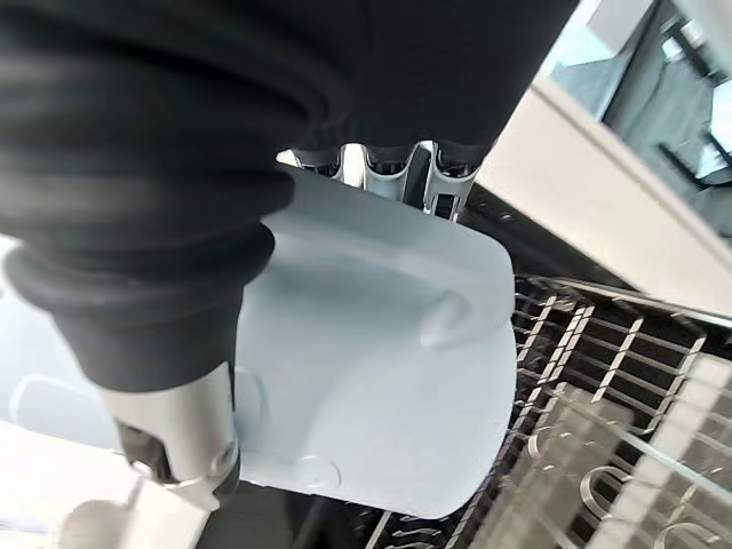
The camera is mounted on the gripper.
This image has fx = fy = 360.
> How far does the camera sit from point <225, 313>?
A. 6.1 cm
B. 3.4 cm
A.
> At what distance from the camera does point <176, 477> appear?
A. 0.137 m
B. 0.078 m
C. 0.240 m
B.
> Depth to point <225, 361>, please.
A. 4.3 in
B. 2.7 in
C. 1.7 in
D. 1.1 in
B.
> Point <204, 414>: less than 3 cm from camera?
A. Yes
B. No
B.
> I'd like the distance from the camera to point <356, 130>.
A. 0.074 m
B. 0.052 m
A.
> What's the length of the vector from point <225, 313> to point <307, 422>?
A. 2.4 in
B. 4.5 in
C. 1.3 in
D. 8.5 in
A.
